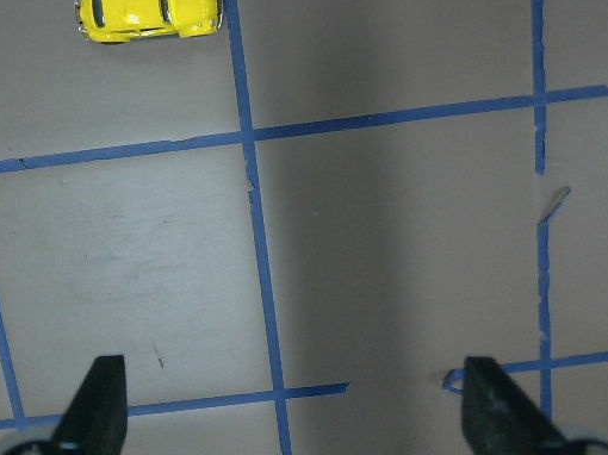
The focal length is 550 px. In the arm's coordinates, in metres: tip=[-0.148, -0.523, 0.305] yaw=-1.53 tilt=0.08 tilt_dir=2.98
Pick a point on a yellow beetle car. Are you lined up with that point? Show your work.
Yellow beetle car: at (118, 11)
Going straight down, the gripper lands at: (268, 171)
Error right in the picture ≈ -0.112 m
Error up in the picture ≈ 0.130 m
Picture right, in the arm's axes = (cos(yaw), sin(yaw)) = (cos(-1.53), sin(-1.53)) = (0.041, -0.999)
Picture up, in the arm's axes = (-sin(yaw), cos(yaw)) = (0.999, 0.041)
Move = error right · picture right + error up · picture up = -0.112 · (0.041, -0.999) + 0.130 · (0.999, 0.041) = (0.125, 0.117) m
Goal = tip + move = (-0.148, -0.523) + (0.125, 0.117) = (-0.023, -0.406) m
Length of the move = √(0.125² + 0.117²) = 0.171 m
Lined up (within 0.02 m)? 0.171 ≥ 0.02, so no
